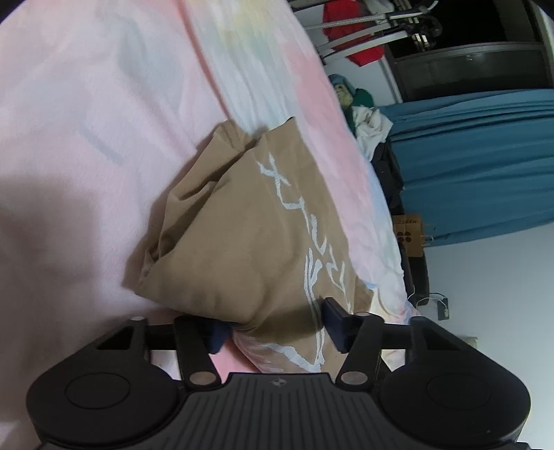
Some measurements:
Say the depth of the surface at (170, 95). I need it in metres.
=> About 0.15 m
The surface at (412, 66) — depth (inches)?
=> About 57 in
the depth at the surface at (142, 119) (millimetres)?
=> About 130 mm
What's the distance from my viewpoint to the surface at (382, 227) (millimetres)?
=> About 725 mm
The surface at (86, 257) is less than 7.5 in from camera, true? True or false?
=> True
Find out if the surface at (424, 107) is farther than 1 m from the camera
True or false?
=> True
